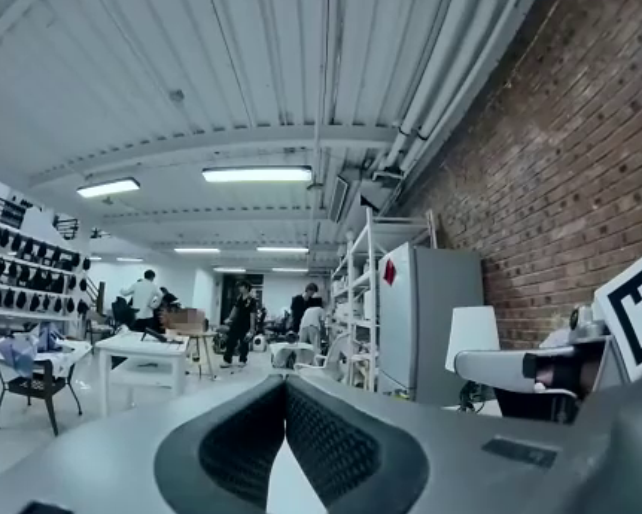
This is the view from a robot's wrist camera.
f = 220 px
Out of pixel x=432, y=283 and pixel x=379, y=230, closest to the camera is pixel x=432, y=283.
Seen from the camera, pixel x=413, y=189 lies at a depth of 2.50 m.
When pixel x=417, y=200 and pixel x=321, y=103 are compared by camera distance, the farther is pixel x=417, y=200.
The range from the camera to pixel x=300, y=175 is 2.27 m.
The segment joining pixel x=432, y=283 and pixel x=434, y=158 has a length of 1.38 m.
